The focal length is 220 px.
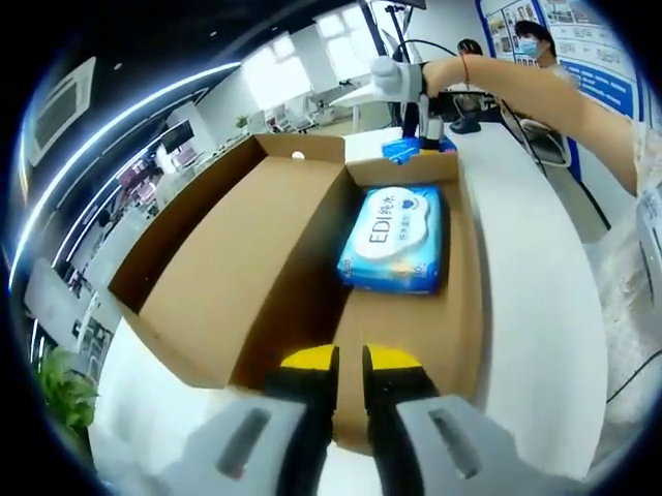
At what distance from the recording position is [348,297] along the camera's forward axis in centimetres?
24.6

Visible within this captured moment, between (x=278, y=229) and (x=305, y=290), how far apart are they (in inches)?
2.60

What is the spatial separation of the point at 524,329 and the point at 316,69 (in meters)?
4.832

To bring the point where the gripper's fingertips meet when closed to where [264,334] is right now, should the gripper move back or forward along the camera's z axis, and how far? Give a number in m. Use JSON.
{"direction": "forward", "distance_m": 0.033}

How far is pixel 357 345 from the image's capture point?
8.00 inches

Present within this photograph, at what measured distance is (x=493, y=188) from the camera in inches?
11.27

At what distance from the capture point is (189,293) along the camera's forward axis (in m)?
0.161

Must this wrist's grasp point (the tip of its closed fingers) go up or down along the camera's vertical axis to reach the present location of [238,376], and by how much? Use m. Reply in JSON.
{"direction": "down", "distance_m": 0.042}

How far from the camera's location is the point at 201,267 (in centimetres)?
17.9

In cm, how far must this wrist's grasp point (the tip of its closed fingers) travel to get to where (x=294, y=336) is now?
8.5

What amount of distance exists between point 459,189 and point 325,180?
174 millimetres

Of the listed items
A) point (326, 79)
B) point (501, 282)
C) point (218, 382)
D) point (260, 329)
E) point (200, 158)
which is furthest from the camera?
point (326, 79)

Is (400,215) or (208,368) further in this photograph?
(400,215)

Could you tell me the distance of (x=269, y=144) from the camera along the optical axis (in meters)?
0.295

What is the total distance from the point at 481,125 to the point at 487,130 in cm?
5.4

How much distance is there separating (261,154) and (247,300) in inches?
9.88

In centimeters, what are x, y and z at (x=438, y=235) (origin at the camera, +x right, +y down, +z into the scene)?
(9.4, -1.7, 21.0)

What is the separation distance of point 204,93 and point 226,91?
0.797m

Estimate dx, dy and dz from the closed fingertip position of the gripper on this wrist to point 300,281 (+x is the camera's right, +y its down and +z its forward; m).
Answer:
(-0.041, -0.022, 0.077)

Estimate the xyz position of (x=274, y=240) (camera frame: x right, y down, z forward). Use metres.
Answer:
(-0.069, -0.011, 0.201)

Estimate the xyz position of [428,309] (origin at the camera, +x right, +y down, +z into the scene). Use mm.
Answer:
(83, 58, 204)

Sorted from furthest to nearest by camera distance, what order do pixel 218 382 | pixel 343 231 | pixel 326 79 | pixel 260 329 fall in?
pixel 326 79
pixel 343 231
pixel 260 329
pixel 218 382

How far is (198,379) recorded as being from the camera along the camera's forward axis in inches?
3.83

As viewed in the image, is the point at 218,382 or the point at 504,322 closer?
the point at 218,382

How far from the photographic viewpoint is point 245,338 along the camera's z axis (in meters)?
0.142

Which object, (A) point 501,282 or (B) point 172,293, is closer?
(B) point 172,293

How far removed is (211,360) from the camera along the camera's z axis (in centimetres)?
12.9
